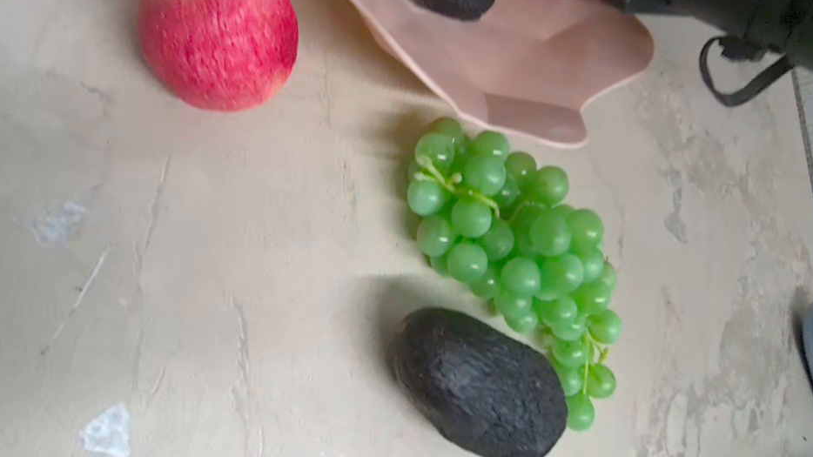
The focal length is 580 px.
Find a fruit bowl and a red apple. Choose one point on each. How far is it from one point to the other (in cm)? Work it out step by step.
Fruit bowl: pixel (551, 50), depth ~ 33.4 cm
Red apple: pixel (220, 21), depth ~ 19.2 cm
Gap across the image ~ 15.6 cm
Depth gap = 33.4 - 19.2 = 14.2 cm
Distance = sqrt(gap across the image**2 + depth gap**2) = sqrt(15.6**2 + 14.2**2) = 21.1 cm
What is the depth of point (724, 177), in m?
0.515
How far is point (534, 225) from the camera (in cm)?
26.8
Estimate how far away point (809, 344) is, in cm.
53.7
